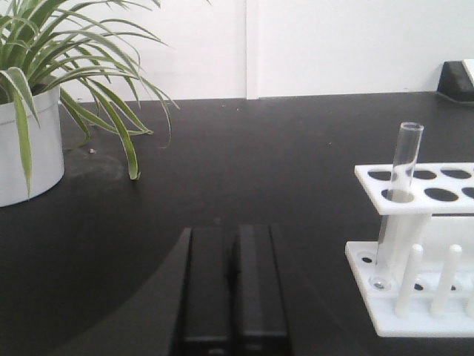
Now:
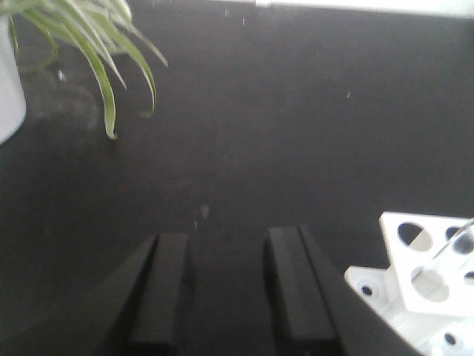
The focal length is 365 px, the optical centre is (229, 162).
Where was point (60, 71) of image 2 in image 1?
[91, 148]
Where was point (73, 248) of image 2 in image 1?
[105, 252]
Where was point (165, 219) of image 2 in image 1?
[183, 228]
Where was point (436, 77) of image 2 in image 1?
hidden
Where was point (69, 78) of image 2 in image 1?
[98, 151]
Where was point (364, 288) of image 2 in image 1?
[364, 259]
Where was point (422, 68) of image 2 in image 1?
[390, 122]
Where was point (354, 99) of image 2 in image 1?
[335, 144]
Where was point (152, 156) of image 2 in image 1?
[169, 191]
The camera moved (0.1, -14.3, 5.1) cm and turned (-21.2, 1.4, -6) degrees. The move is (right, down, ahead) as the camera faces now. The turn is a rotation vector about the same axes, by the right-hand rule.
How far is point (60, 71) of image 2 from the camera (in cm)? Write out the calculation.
Match in image 1: (91, 148)
Lens distortion: small
With the camera's turn undone = (91, 148) rotated by (21.2, -1.4, 6) degrees = (77, -14)
Shift in y = -14 − 71 = -85 px
Pixels from centre = -14 − 162 = -176 px
Depth = (focal length × move down − pixels from centre × move ahead) ÷ shift = (365 × (-14.3) − (-176) × 5.1) ÷ (-85) = (-5219.5 − (-897.6)) ÷ (-85) = -4321.9 ÷ (-85) = 50.8 cm
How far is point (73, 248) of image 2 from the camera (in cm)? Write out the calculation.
Match in image 1: (105, 252)
Lens distortion: small
With the camera's turn undone = (105, 252) rotated by (21.2, -1.4, 6) degrees = (95, 101)
Shift in y = 101 − 248 = -147 px
Pixels from centre = 101 − 162 = -61 px
Depth = (focal length × move down − pixels from centre × move ahead) ÷ shift = (365 × (-14.3) − (-61) × 5.1) ÷ (-147) = (-5219.5 − (-311.1)) ÷ (-147) = -4908.4 ÷ (-147) = 33.4 cm
